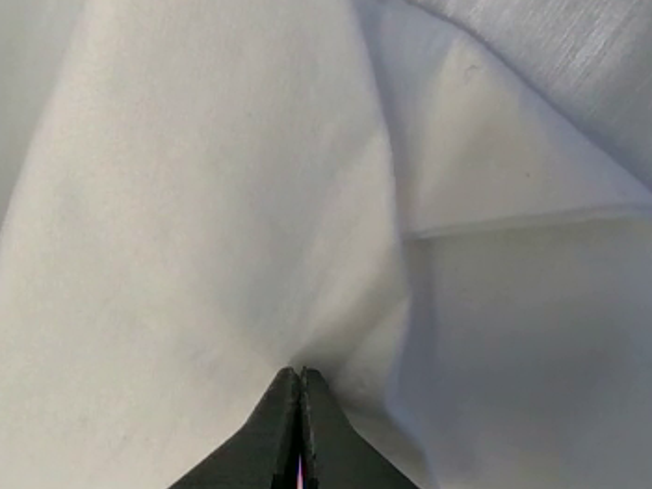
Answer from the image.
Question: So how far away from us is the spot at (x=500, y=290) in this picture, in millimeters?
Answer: 125 mm

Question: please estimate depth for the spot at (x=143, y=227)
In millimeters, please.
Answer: 149 mm

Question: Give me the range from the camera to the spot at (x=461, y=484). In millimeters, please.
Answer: 139 mm

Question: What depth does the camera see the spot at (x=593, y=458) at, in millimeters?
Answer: 127 mm

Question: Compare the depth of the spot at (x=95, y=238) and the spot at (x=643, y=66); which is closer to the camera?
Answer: The spot at (x=643, y=66)

